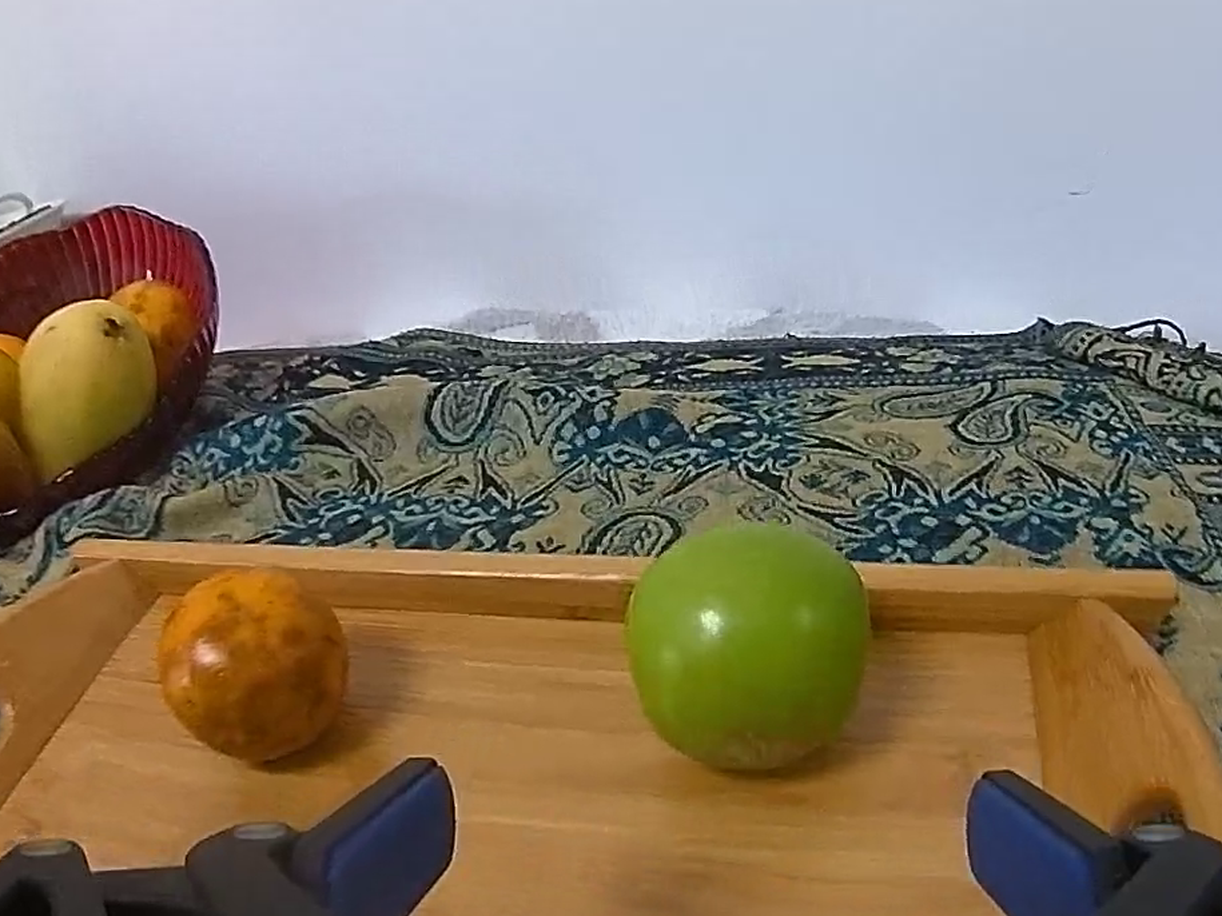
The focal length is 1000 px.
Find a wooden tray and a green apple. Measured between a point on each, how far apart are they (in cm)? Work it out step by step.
Wooden tray: at (625, 893), depth ~ 21.6 cm
Green apple: at (751, 628), depth ~ 22.0 cm
Gap in the image plane ~ 6.7 cm
Depth gap = 22.0 - 21.6 = 0.4 cm
Distance = sqrt(gap in the image plane**2 + depth gap**2) = sqrt(6.7**2 + 0.4**2) = 6.7 cm
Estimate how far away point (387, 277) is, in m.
0.616
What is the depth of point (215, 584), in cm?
24.4
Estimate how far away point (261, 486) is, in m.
0.384
